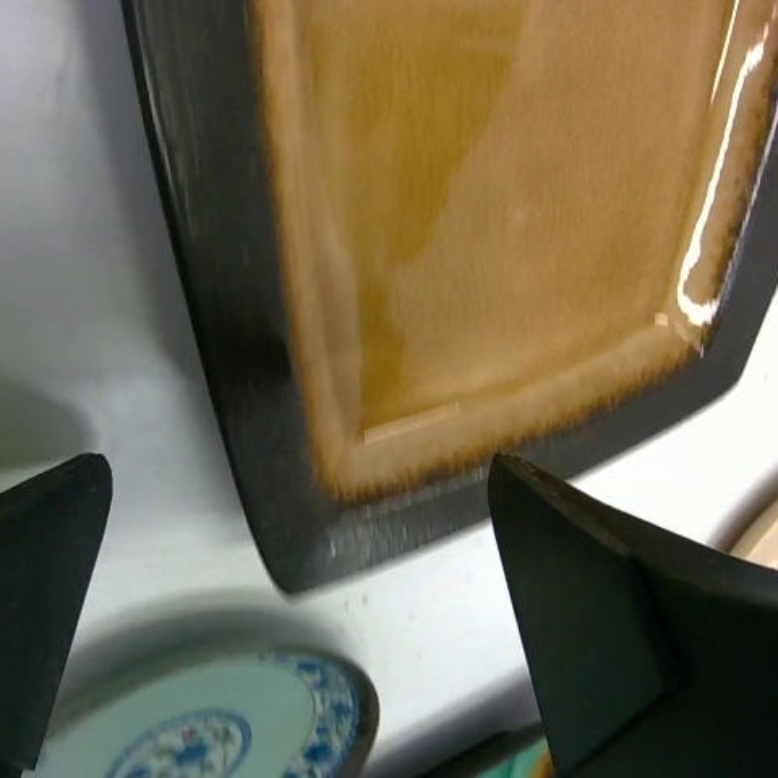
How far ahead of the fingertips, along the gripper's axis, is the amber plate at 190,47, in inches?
Roughly 1.0 in ahead of the tips.
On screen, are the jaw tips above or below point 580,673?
In the shot, the jaw tips are above point 580,673.
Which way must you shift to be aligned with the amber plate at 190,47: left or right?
That's left.
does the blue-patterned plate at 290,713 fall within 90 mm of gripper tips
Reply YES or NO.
NO
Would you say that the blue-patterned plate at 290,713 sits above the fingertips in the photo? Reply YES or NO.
NO.
